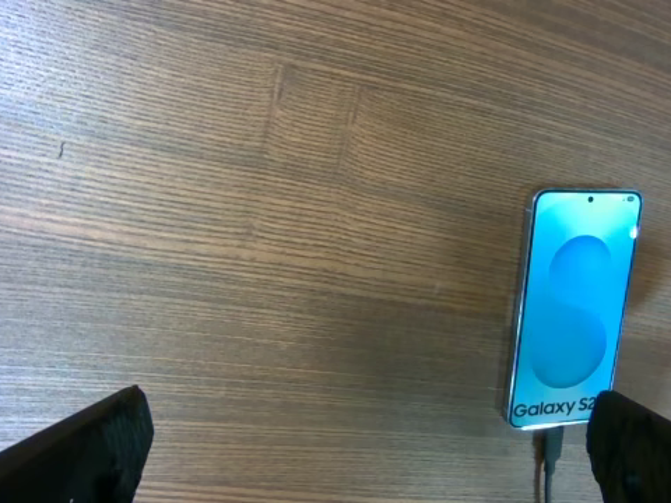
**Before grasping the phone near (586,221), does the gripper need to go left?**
no

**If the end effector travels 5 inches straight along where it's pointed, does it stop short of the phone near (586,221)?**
yes

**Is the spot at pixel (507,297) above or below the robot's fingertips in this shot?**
above

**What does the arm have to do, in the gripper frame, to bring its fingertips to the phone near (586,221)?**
4.6 inches to the right, 0.9 inches down and 6.4 inches forward

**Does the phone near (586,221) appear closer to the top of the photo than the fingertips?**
yes

